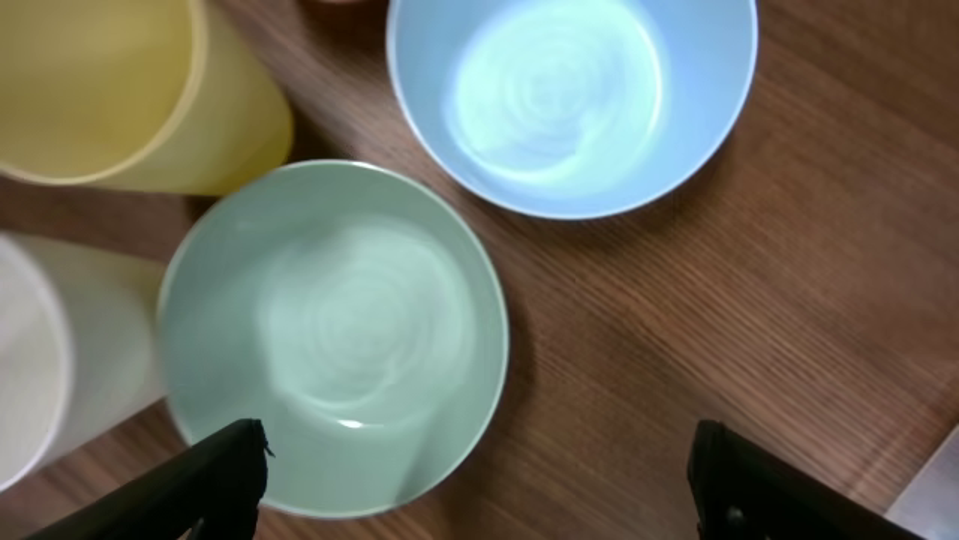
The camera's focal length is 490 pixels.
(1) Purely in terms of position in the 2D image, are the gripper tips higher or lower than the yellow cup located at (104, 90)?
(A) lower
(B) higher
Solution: (A) lower
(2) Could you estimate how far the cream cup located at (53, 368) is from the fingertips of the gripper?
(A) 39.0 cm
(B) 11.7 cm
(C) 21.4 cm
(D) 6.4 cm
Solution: (B) 11.7 cm
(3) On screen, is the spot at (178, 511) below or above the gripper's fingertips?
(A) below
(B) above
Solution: (A) below
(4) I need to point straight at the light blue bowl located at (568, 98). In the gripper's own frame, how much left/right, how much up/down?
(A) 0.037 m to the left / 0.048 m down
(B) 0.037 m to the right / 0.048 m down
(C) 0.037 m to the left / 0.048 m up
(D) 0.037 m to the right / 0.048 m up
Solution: (D) 0.037 m to the right / 0.048 m up
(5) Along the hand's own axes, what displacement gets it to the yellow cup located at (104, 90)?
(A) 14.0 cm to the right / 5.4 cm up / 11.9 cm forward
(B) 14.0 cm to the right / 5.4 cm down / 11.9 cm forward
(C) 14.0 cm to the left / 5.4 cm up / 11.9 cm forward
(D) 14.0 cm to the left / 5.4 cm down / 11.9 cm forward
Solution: (C) 14.0 cm to the left / 5.4 cm up / 11.9 cm forward
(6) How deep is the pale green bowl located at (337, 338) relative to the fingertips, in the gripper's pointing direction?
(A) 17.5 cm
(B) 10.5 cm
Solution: (B) 10.5 cm
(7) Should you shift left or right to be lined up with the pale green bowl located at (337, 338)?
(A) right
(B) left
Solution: (B) left
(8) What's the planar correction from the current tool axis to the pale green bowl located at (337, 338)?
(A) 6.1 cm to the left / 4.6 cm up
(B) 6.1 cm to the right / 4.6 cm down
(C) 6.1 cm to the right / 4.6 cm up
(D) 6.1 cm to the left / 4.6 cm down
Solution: (D) 6.1 cm to the left / 4.6 cm down
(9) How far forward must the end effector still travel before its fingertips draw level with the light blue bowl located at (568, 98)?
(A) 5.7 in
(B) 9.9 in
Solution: (A) 5.7 in
